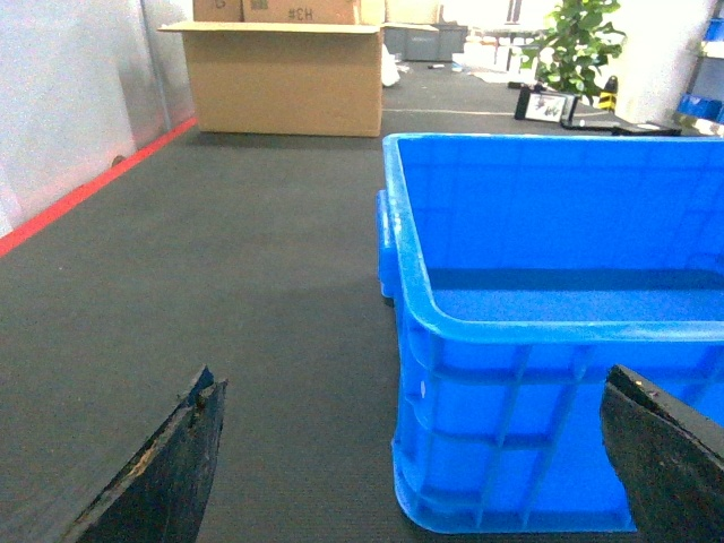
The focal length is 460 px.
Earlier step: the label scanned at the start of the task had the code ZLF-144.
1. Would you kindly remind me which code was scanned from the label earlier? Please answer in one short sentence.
The scanned label code was ZLF-144.
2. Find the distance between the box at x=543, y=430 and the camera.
The distance from the camera to the box at x=543, y=430 is 23.5 cm.
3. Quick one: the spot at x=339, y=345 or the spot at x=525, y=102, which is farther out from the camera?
Checking the spot at x=525, y=102 against the spot at x=339, y=345, the farther from the camera turns out to be the spot at x=525, y=102.
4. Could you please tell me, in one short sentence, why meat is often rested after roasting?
Resting helps the meat keep more of its juices when it is cut.
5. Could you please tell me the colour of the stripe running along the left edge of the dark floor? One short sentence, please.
The stripe is red.
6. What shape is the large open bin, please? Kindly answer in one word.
Rectangular
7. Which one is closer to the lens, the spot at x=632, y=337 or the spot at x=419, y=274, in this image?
Comparing the spot at x=632, y=337 and the spot at x=419, y=274, the smaller distance from the camera belongs to the spot at x=632, y=337.
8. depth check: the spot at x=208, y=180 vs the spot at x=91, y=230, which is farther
When the spot at x=208, y=180 and the spot at x=91, y=230 are compared by camera distance, the farther is the spot at x=208, y=180.
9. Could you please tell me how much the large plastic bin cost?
I'm sorry, but I can't tell the bin's price from a photo.
